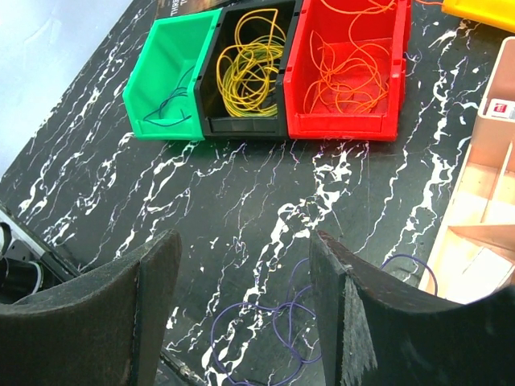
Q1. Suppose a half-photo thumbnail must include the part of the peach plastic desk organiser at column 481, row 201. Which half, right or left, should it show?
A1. right

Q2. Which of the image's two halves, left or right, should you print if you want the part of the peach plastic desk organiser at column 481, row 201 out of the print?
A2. left

